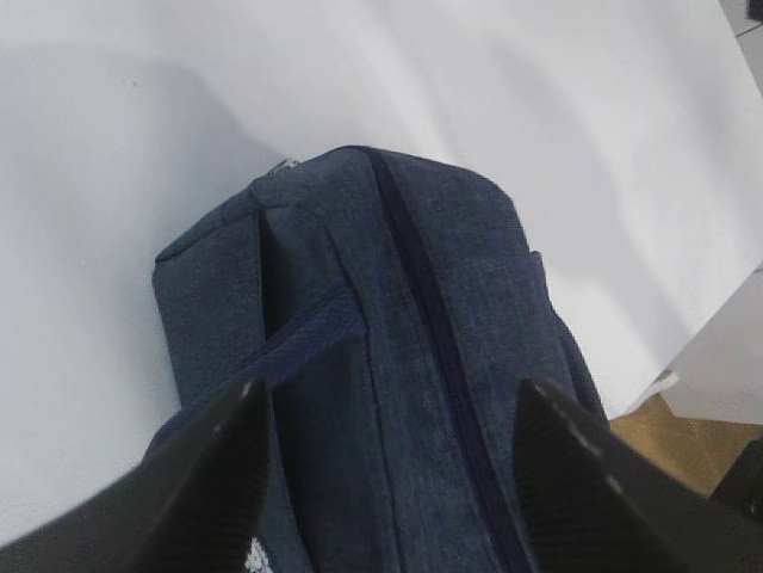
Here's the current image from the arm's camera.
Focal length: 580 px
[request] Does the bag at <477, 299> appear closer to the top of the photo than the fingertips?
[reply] Yes.
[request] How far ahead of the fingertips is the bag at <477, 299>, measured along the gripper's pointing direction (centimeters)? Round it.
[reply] Looks like 10 centimeters.
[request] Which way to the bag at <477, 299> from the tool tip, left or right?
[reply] That's right.
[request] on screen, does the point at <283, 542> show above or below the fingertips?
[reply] In the picture, the point at <283, 542> is below the fingertips.
